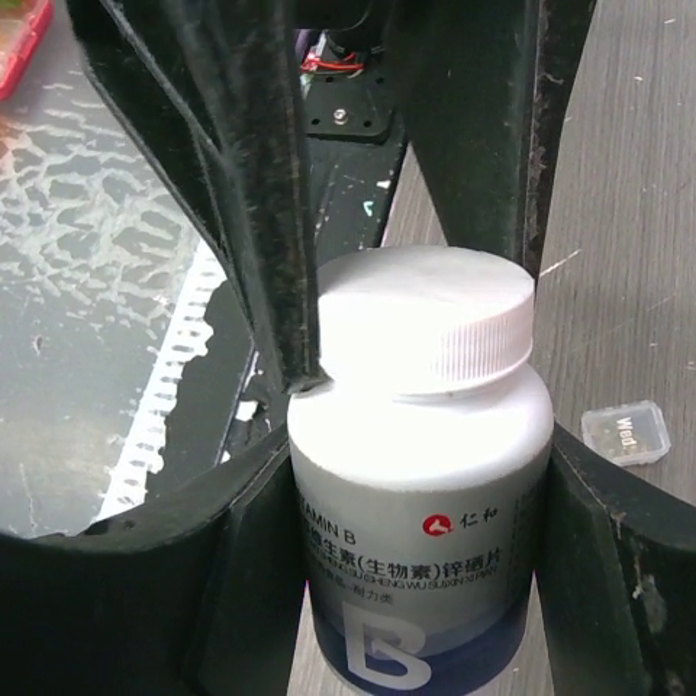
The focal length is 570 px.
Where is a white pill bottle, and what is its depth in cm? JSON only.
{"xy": [424, 442], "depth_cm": 9.1}
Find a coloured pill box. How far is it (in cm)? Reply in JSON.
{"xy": [10, 28], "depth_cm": 48.9}
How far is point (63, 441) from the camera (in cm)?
35.9
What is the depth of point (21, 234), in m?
0.428
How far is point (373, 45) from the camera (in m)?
0.421
